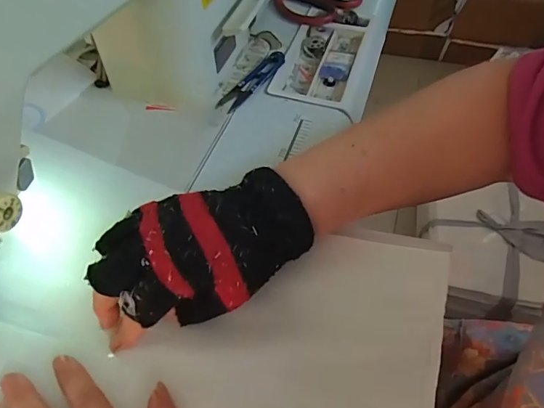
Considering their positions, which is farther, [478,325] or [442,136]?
[478,325]

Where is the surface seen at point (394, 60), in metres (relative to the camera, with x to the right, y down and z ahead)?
(0.485, -0.572, 1.734)

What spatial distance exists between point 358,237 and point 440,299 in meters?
0.072

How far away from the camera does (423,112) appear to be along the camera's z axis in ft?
1.089

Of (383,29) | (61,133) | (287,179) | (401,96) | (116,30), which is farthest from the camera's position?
(401,96)

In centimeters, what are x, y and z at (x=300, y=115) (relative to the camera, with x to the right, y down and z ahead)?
(2.8, -8.9, 43.7)

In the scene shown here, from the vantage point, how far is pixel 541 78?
29.4cm

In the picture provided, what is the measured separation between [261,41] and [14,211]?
0.391 metres

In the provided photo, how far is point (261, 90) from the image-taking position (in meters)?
0.462

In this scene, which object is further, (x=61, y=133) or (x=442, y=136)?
(x=61, y=133)

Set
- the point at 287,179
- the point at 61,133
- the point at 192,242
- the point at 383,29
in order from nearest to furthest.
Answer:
the point at 192,242, the point at 287,179, the point at 61,133, the point at 383,29

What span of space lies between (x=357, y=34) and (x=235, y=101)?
0.647 ft

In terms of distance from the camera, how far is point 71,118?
44.0cm

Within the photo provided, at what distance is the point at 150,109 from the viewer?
0.447 metres

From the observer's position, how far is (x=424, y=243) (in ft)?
1.005

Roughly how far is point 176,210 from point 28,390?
0.141m

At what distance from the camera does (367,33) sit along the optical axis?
52.7 centimetres

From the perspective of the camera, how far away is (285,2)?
57.1 cm

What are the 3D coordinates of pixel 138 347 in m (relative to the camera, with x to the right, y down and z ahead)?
(-0.089, 0.095, 0.284)

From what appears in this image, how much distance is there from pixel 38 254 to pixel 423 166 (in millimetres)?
298

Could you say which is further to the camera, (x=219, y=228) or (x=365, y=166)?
(x=365, y=166)

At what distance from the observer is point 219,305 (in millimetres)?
278

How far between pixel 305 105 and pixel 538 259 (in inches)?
32.55
